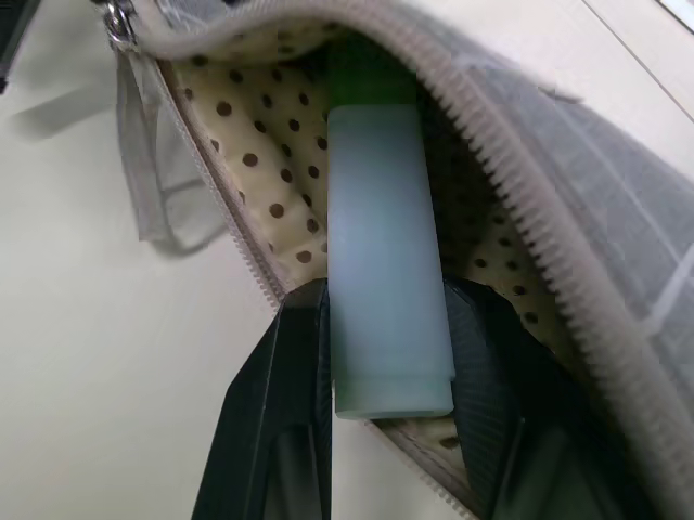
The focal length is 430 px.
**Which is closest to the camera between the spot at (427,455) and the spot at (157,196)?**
the spot at (427,455)

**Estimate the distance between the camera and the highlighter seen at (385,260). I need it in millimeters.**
approximately 85 mm

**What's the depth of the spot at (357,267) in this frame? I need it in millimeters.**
approximately 85 mm

